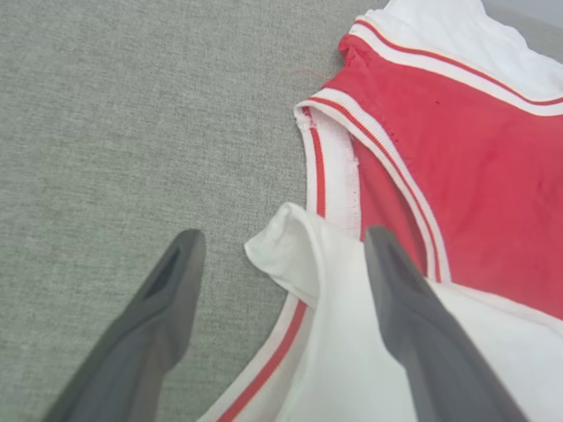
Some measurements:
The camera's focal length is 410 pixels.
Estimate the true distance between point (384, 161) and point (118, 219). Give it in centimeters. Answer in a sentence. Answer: In the real scene, point (384, 161) and point (118, 219) are separated by 11.4 centimeters, point to point.
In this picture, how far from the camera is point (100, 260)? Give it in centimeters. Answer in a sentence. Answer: The distance between the lens and point (100, 260) is 14.6 centimeters.
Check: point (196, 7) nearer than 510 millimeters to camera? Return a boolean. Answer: true
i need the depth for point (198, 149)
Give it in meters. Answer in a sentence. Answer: In camera coordinates, point (198, 149) has a depth of 0.179 meters.
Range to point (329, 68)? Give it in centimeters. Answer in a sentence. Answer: The z-distance from the camera to point (329, 68) is 22.7 centimeters.
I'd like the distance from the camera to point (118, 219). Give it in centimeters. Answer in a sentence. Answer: Point (118, 219) appears at a camera distance of 15.5 centimeters.
